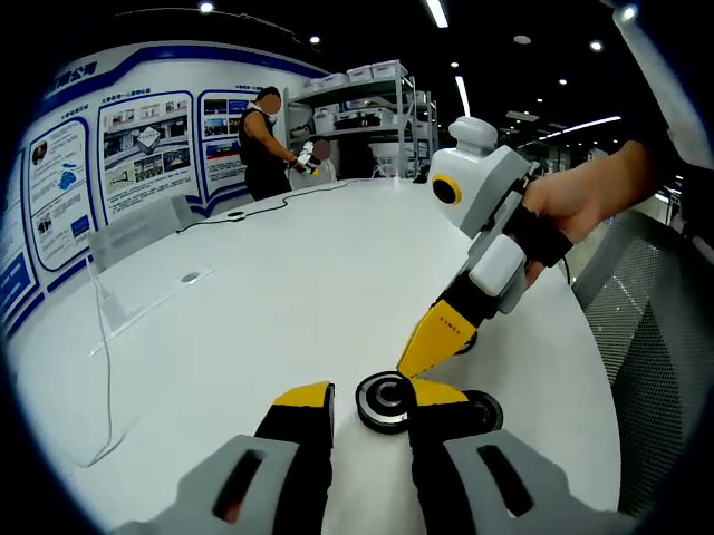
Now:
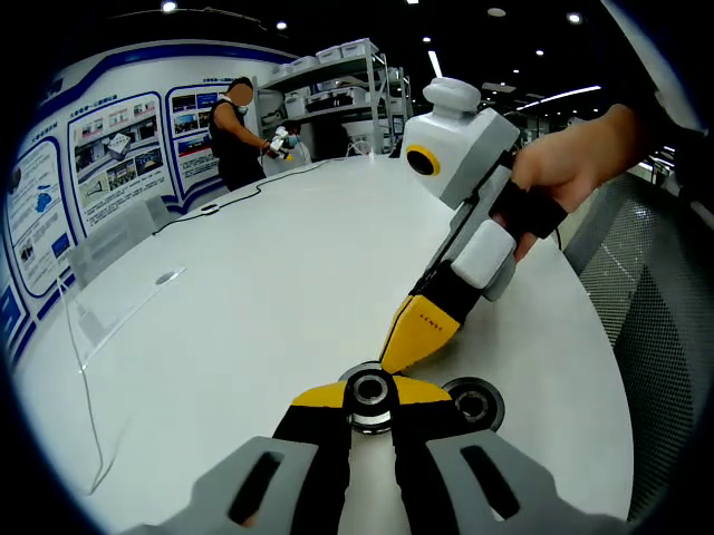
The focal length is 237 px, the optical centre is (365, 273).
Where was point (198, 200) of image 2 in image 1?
[221, 203]
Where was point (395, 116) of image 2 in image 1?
[420, 140]
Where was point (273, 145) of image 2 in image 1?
[301, 159]
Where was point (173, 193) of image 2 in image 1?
[197, 194]
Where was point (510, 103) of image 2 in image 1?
[533, 132]
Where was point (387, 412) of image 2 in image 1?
[405, 413]
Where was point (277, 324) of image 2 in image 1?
[304, 331]
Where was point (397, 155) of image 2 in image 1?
[422, 181]
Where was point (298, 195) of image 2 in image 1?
[324, 212]
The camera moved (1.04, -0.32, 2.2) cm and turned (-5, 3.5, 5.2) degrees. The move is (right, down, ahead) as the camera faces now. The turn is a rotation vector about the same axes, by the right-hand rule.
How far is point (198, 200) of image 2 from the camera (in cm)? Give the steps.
Match in image 1: (221, 203)
Lens distortion: too large to triangulate
Estimated depth ≈ 171.9 cm
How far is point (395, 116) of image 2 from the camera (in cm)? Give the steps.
Match in image 1: (420, 140)
Lens distortion: too large to triangulate
Estimated depth ≈ 281.5 cm
